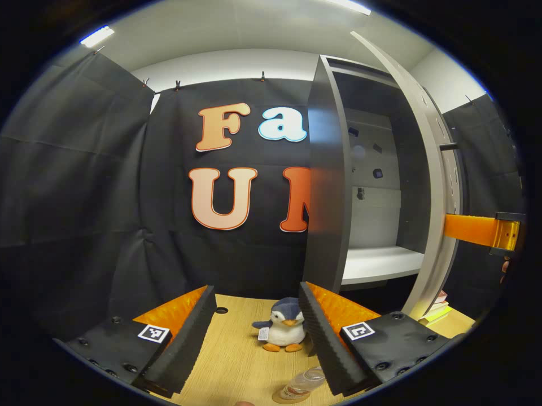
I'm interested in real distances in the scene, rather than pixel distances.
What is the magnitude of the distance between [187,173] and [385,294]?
3.375 ft

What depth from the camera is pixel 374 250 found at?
0.529 m

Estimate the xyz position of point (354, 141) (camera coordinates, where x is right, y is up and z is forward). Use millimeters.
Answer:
(322, 264, 603)

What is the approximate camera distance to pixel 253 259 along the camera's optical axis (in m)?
0.739

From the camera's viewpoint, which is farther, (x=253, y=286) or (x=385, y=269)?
(x=253, y=286)

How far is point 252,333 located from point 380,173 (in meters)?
0.802

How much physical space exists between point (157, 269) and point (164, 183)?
0.495 meters

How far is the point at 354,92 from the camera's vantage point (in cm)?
44.3

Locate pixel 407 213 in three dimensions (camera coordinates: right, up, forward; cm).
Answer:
(50.4, -3.9, 52.1)

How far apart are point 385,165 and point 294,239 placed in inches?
20.05

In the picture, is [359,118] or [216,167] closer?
[359,118]

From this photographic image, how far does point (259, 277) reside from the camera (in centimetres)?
73.6

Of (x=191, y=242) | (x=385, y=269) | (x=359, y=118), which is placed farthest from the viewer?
(x=191, y=242)

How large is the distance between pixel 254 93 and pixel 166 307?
0.981 metres

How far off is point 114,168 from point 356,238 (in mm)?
1127

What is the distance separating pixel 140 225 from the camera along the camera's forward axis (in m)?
0.728

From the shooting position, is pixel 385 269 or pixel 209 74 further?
pixel 209 74

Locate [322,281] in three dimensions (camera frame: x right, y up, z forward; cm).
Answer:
(12.9, -21.3, 38.8)

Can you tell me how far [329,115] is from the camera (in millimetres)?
377

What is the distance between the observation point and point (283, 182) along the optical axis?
74.6 centimetres

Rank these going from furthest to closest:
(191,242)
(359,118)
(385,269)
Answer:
(191,242), (359,118), (385,269)

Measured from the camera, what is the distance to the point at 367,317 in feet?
0.257

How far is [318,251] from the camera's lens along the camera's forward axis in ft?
1.555
